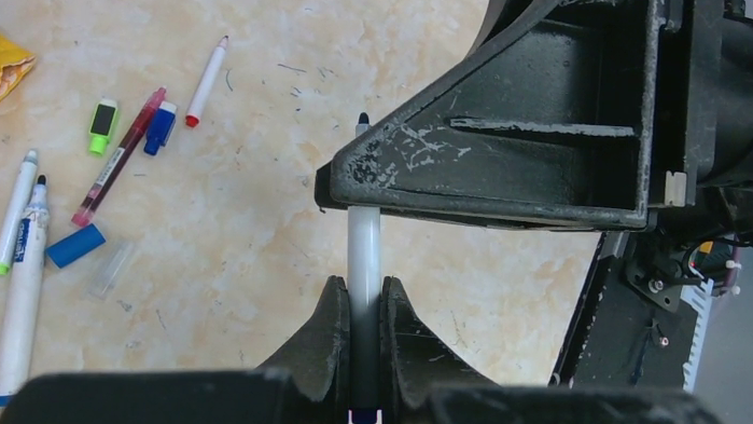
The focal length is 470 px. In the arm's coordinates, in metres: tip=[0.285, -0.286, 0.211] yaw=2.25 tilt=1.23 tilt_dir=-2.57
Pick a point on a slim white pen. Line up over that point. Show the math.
Slim white pen: at (0, 262)
Going straight down, the gripper lands at: (368, 290)
Offset right in the picture ≈ -0.174 m
Offset up in the picture ≈ 0.042 m
Picture right, in the arm's axes = (cos(yaw), sin(yaw)) = (cos(2.25), sin(2.25)) = (-0.628, 0.778)
Picture up, in the arm's axes = (-sin(yaw), cos(yaw)) = (-0.778, -0.628)
Move = offset right · picture right + offset up · picture up = -0.174 · (-0.628, 0.778) + 0.042 · (-0.778, -0.628) = (0.077, -0.162) m
New position = tip + move = (0.285, -0.286) + (0.077, -0.162) = (0.362, -0.448) m
Distance to move = √(0.077² + (-0.162)²) = 0.179 m
Lined up already (within 0.02 m)? 0.179 ≥ 0.02, so no
